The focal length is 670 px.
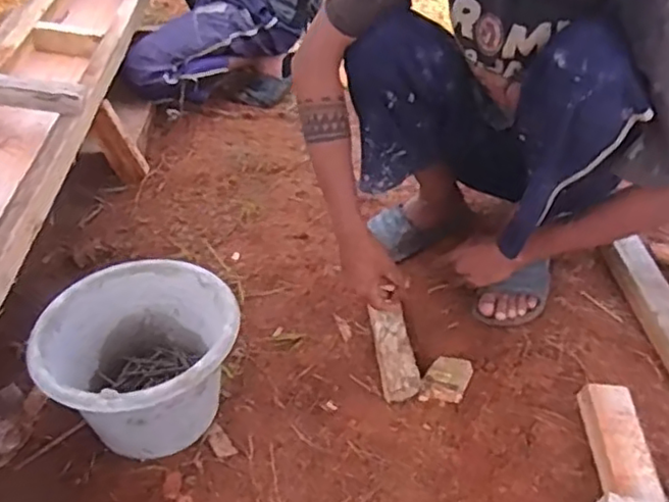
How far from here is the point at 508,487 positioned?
35.18 inches

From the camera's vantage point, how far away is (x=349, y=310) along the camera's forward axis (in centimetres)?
121.5

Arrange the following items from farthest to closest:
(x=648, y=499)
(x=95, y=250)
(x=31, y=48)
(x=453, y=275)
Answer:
(x=31, y=48), (x=95, y=250), (x=453, y=275), (x=648, y=499)

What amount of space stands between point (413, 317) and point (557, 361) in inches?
9.74

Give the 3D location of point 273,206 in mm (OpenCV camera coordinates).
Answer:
(-134, -98, 1474)

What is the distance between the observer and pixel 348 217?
1.01m

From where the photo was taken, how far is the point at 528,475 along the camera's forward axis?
35.49 inches

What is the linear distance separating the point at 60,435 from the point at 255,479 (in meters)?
0.33

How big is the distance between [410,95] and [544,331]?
429 millimetres

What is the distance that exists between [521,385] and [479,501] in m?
0.19

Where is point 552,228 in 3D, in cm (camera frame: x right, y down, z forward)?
(33.0, -3.5, 103.6)

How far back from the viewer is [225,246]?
4.557ft

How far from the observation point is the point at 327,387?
43.01 inches

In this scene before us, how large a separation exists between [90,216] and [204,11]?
679 millimetres

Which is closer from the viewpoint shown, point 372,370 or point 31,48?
point 372,370

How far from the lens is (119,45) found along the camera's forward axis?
1.59 meters

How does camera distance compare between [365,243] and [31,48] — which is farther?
[31,48]

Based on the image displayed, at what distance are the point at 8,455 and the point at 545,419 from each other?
0.79 metres

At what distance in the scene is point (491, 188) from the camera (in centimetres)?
124.9

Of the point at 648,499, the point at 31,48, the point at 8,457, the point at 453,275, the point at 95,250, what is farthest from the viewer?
the point at 31,48

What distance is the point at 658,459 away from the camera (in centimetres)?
92.3

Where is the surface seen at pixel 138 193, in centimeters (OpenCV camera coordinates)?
(-44.8, -13.1, 151.0)

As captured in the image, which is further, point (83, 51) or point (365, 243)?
point (83, 51)
